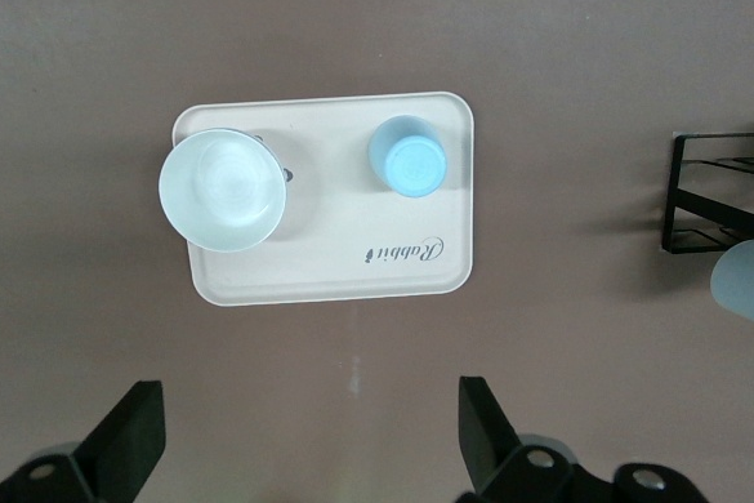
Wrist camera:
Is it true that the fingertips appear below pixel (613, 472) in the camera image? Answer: no
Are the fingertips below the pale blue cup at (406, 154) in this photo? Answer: yes
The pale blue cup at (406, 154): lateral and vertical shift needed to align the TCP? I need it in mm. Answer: right by 63 millimetres and up by 77 millimetres
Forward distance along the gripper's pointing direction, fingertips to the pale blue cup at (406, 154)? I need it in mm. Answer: 277 millimetres
